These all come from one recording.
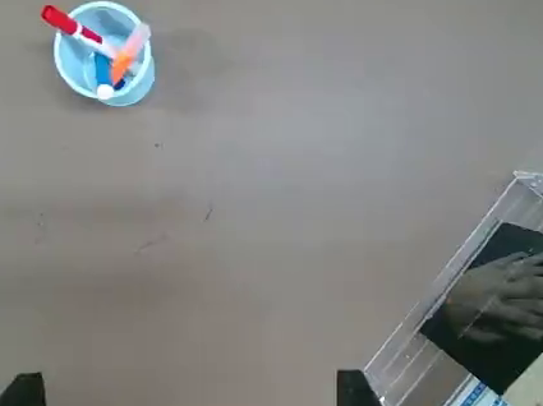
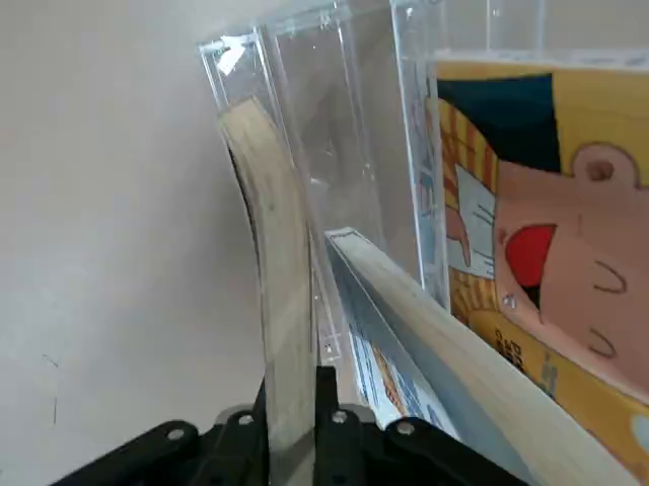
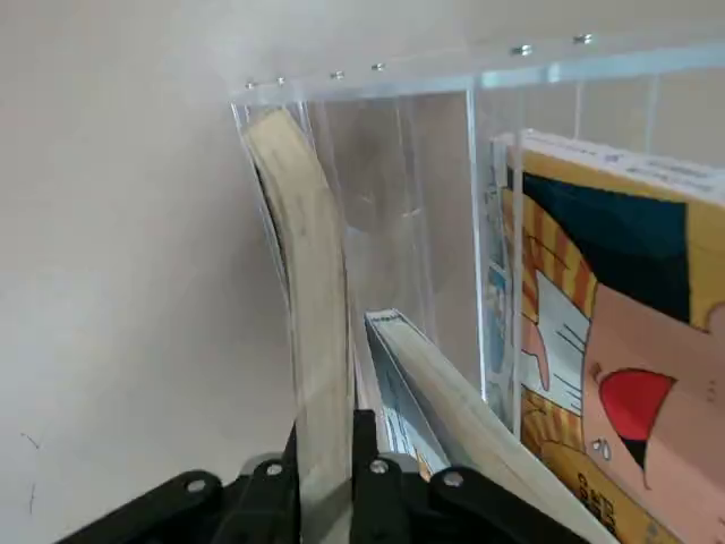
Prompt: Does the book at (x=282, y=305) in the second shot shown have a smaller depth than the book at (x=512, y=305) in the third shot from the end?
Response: Yes.

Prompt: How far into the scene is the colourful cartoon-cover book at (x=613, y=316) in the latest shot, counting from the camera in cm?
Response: ~11.4 cm.

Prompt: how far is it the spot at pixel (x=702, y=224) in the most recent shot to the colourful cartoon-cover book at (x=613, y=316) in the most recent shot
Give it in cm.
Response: ~3.8 cm.

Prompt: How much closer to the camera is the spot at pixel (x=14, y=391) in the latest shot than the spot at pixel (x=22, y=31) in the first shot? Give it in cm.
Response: 16.3 cm.

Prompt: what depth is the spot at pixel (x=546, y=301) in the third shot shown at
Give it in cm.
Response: ~14.3 cm.

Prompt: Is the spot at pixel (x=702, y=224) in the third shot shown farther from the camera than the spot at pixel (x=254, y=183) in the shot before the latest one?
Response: No.

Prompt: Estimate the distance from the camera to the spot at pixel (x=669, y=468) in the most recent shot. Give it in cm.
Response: ~10.9 cm.

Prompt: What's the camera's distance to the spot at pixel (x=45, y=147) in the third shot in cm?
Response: ~29.1 cm.

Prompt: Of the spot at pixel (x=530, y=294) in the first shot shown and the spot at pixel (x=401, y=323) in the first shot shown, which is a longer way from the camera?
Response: The spot at pixel (x=401, y=323) in the first shot shown.

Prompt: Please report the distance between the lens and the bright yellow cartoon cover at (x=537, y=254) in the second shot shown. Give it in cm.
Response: ~12.5 cm.

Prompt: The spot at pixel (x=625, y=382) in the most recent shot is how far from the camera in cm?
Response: ~11.6 cm.

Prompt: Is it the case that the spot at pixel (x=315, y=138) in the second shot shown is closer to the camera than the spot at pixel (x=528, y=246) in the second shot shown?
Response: No.

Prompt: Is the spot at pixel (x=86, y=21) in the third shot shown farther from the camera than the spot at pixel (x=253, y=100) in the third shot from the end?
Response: No.

